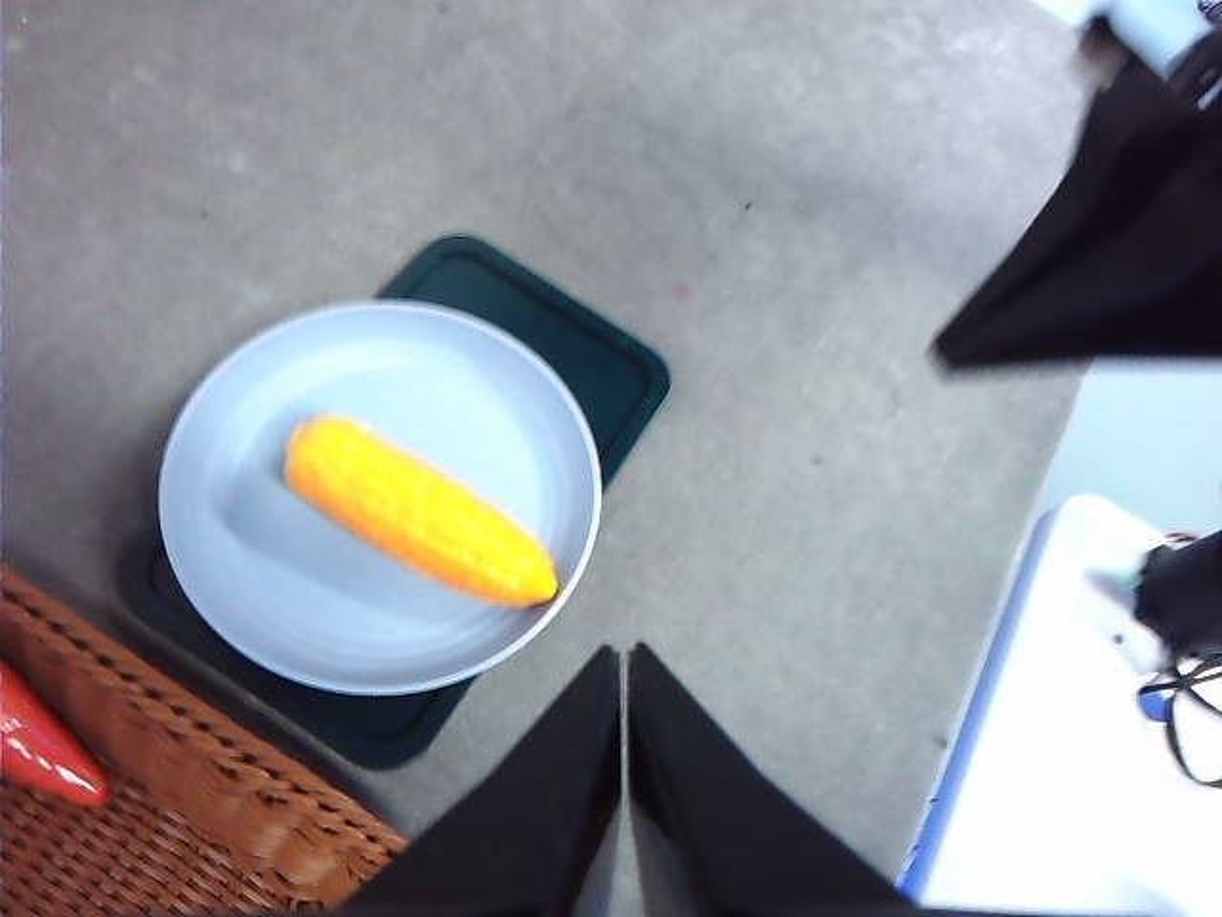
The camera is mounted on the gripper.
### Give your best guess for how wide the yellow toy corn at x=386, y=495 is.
~4.3 cm.

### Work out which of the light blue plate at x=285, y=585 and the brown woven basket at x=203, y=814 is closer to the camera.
The brown woven basket.

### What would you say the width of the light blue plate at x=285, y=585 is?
~20.2 cm.

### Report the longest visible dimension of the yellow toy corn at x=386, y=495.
~14.0 cm.

